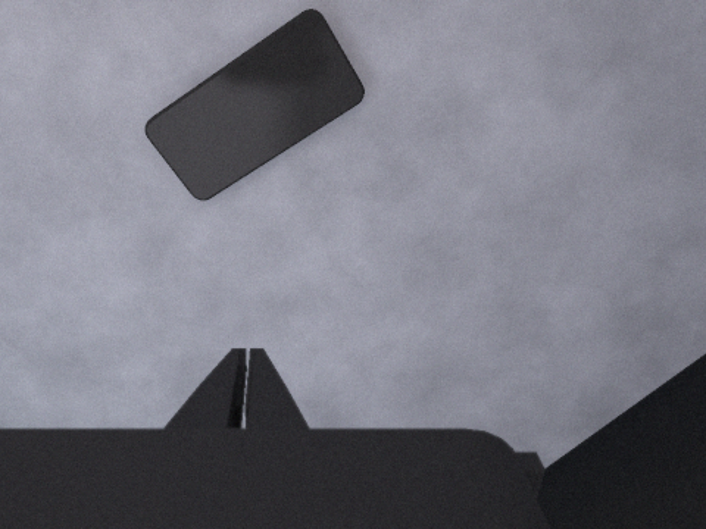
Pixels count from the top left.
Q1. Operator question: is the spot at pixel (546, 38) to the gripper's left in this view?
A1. no

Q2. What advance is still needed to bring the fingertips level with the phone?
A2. 25.6 centimeters

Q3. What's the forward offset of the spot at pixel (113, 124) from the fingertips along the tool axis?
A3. 26.4 centimeters

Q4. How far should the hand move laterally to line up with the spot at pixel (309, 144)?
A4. right by 2.8 centimeters

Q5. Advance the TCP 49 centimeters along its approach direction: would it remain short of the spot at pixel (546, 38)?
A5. no

